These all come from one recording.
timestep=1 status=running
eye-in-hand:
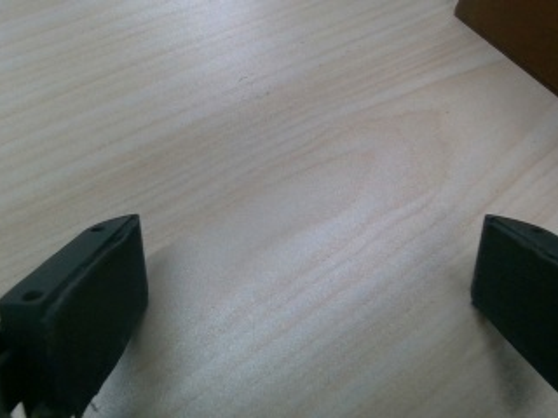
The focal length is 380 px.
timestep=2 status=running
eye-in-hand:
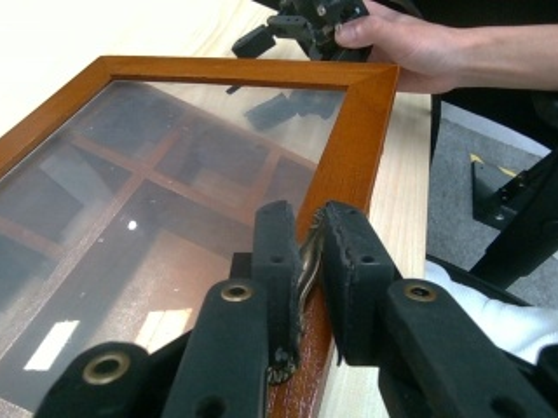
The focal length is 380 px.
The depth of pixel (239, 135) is 213 millimetres.
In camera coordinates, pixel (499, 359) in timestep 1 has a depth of 94 millimetres.
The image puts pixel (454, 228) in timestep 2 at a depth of 1422 millimetres.
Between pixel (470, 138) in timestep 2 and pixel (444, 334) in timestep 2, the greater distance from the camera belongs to pixel (470, 138) in timestep 2.
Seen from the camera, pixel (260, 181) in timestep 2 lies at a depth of 188 millimetres.
